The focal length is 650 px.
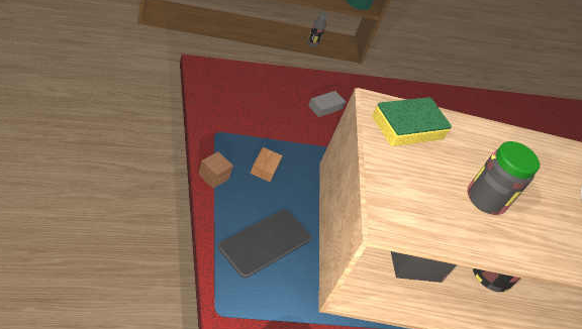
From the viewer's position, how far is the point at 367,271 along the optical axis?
103.7 cm

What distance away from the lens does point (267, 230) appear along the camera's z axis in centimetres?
103.6

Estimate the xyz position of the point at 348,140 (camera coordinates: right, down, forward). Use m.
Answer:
(0.090, -0.037, 1.023)

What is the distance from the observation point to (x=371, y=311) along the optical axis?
0.988m

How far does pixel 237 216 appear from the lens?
3.442 ft

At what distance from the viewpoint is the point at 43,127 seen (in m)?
1.952

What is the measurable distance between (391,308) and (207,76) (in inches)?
22.51

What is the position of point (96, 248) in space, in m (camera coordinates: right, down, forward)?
(-0.526, 0.228, 1.722)

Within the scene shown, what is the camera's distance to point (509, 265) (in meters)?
0.885

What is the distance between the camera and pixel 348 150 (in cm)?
101.0

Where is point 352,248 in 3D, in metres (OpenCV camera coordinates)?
(0.083, 0.115, 0.878)

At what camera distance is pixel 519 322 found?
3.462ft

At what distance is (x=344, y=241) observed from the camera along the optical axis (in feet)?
3.027
